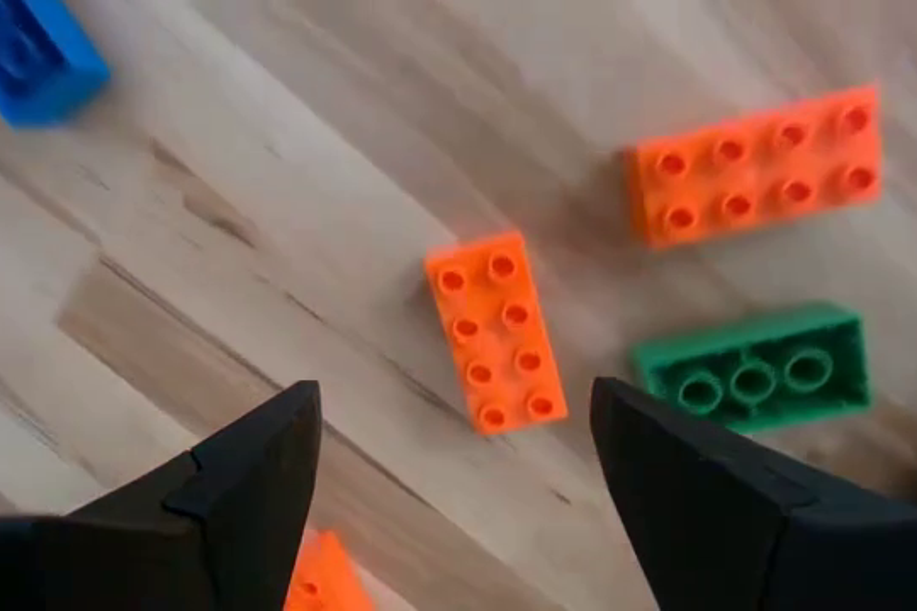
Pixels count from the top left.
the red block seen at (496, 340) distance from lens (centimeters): 17.7
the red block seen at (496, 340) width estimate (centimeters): 3.1
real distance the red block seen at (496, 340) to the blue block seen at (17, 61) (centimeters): 18.0
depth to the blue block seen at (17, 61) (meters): 0.177
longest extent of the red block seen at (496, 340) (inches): 2.5
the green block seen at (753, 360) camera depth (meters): 0.168
